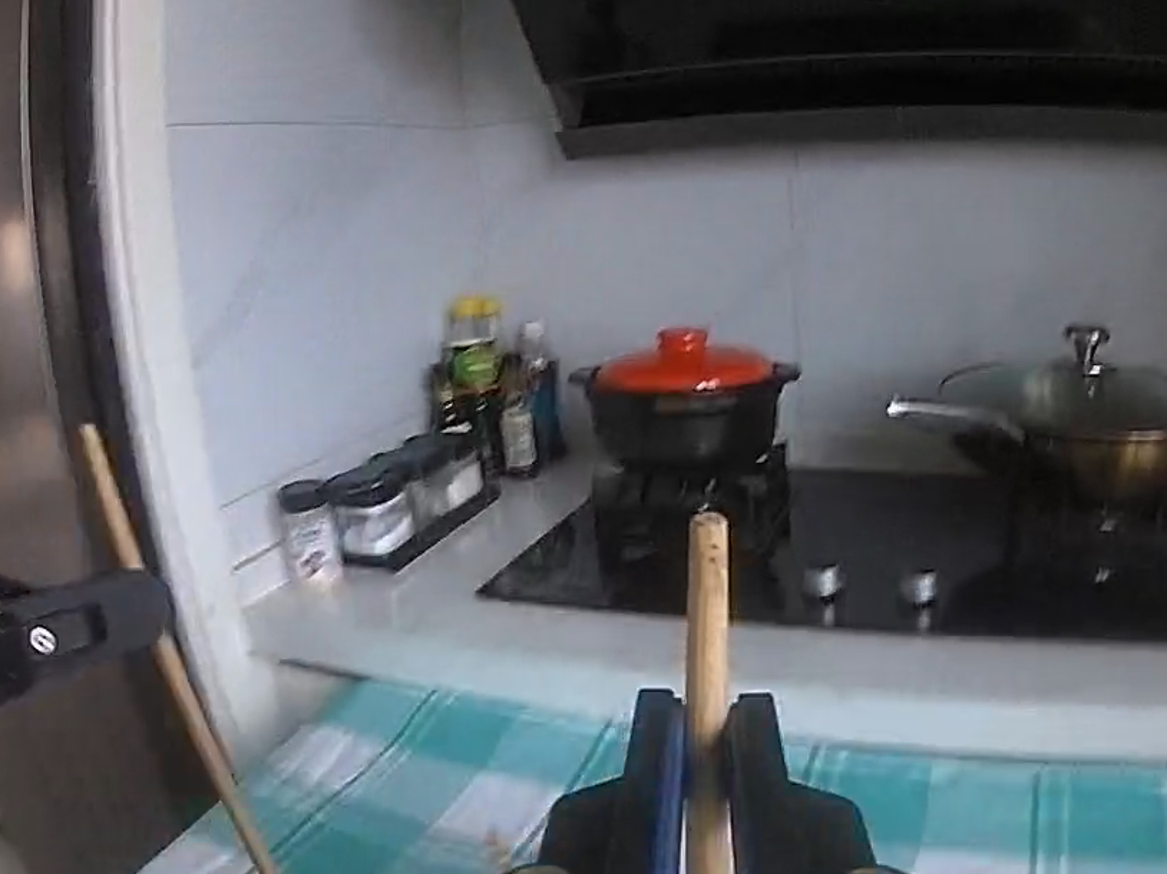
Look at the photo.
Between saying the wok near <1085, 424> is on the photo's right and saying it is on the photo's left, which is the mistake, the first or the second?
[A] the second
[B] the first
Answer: A
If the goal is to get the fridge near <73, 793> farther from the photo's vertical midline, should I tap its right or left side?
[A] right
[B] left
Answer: A
